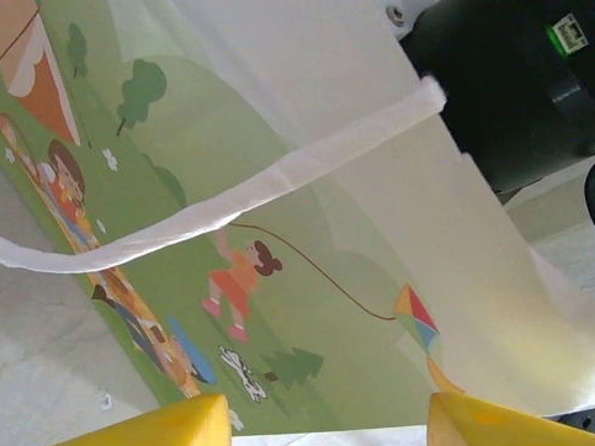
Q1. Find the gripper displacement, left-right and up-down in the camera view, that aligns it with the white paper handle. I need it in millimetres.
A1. The sideways and vertical offset from the gripper's axis to the white paper handle is 0 mm to the left and 46 mm up.

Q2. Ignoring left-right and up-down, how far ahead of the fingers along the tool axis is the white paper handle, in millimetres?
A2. The forward distance from the fingertips along the gripper's axis to the white paper handle is 22 mm.

